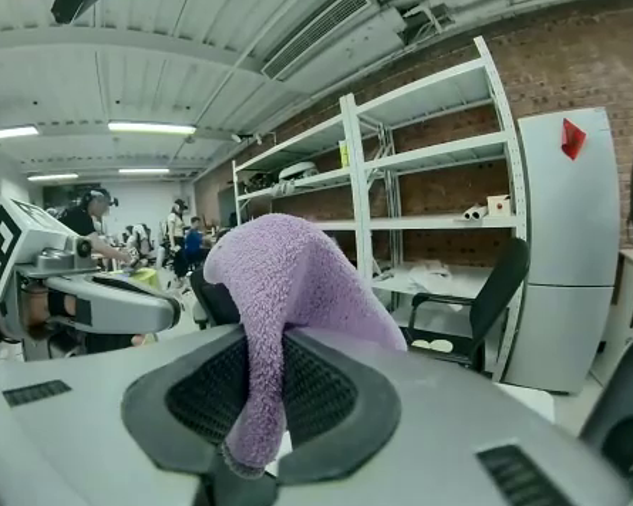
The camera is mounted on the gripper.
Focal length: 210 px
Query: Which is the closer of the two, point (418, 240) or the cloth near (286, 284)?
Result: the cloth near (286, 284)
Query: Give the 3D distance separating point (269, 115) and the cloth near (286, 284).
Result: around 407 cm
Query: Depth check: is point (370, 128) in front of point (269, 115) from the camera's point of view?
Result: yes
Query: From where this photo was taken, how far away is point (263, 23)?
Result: around 127 cm
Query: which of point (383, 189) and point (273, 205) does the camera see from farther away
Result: point (273, 205)
